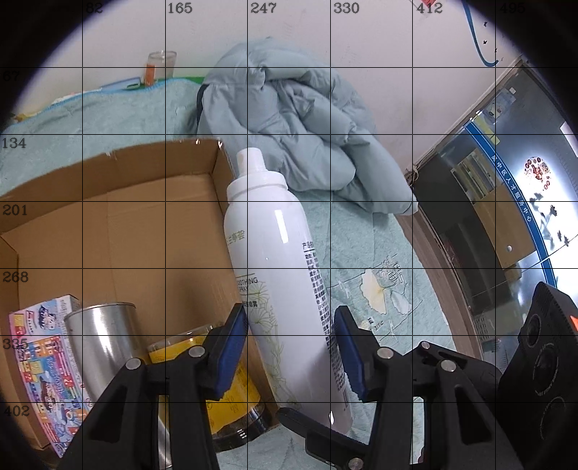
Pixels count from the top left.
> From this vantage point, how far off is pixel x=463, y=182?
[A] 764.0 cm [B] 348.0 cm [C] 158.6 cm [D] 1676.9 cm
[C]
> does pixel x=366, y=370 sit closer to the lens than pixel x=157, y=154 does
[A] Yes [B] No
[A]
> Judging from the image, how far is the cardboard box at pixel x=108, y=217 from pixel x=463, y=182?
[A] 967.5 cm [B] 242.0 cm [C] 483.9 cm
[B]
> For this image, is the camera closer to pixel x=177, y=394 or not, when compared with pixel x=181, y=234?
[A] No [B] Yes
[B]
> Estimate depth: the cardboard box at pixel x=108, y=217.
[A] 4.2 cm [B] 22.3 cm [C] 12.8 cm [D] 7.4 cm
[B]
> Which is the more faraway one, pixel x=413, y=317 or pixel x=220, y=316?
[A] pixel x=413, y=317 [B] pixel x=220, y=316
[A]
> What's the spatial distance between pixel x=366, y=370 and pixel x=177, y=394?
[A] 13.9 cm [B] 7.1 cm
[B]
